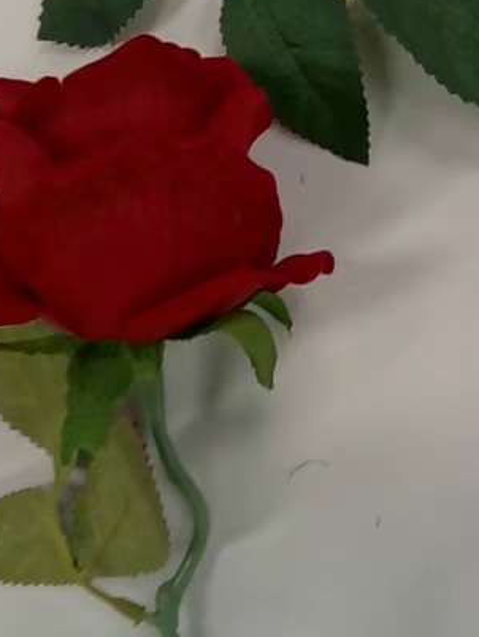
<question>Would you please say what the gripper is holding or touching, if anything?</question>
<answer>No gripper is visible in the photo, so I can't see it holding or touching anything.</answer>
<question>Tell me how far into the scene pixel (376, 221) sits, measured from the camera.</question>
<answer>6.4 in</answer>
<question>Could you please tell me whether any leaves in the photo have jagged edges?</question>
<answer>Yes, several leaves have jagged edges.</answer>
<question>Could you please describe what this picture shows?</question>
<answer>A red rose that looks artificial, with green leaves and a curving green stem, lies on a plain whitish surface, with darker green leaves at the top.</answer>
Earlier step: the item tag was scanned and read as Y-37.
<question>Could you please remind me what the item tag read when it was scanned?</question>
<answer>It read Y-37.</answer>
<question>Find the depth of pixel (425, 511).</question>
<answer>6.6 in</answer>
